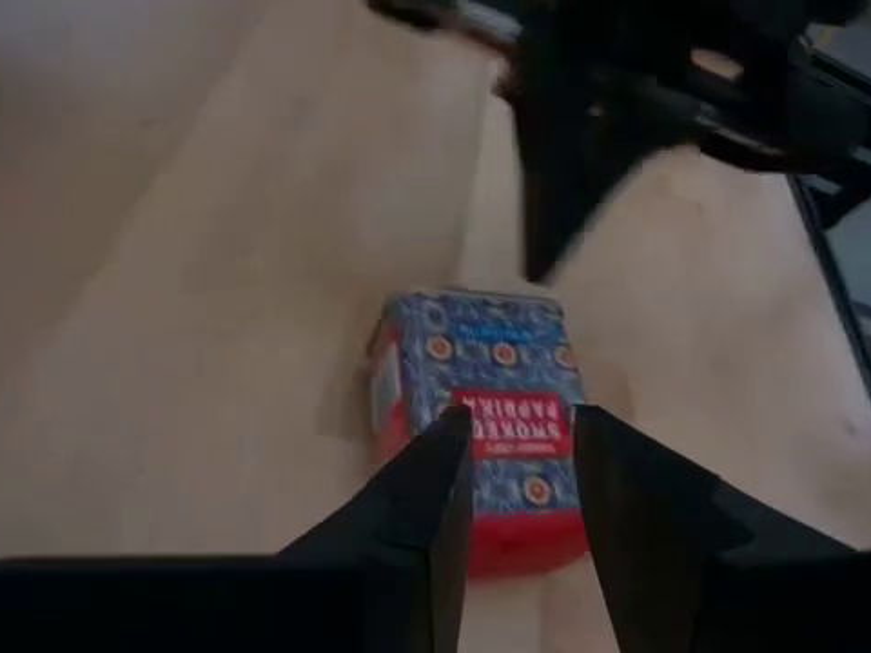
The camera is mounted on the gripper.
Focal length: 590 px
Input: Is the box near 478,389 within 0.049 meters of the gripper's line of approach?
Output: yes
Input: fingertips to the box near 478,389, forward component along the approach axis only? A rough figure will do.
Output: roughly 6 centimeters
